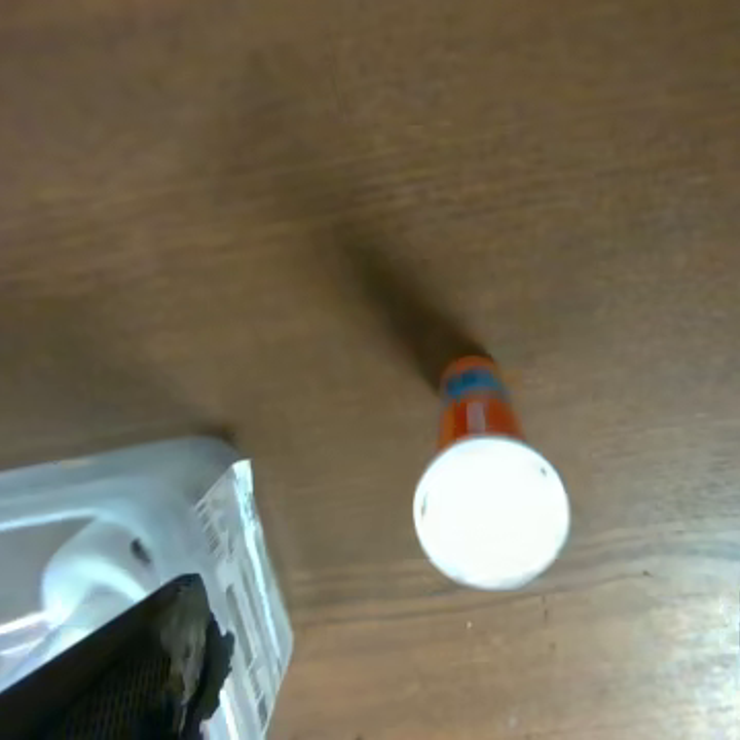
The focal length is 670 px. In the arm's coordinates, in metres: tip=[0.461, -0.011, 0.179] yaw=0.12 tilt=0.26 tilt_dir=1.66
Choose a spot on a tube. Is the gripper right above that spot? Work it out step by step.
Tube: at (492, 504)
Where the gripper would land: (449, 487)
Gap right in the picture ≈ 0.010 m
Gap up in the picture ≈ -0.003 m
Picture right, in the arm's axes = (cos(yaw), sin(yaw)) = (cos(0.12), sin(0.12)) = (0.993, 0.120)
Picture up, in the arm's axes = (-sin(yaw), cos(yaw)) = (-0.120, 0.993)
Move = gap right * picture right + gap up * picture up = 0.010 * (0.993, 0.120) + (-0.003) * (-0.120, 0.993) = (0.010, -0.002) m
Target = tip + move = (0.461, -0.011) + (0.010, -0.002) = (0.471, -0.013) m
Distance to move = sqrt(0.010^2 + (-0.002)^2) = 0.010 m
Lined up (within 0.02 m)? 0.010 < 0.02, so yes
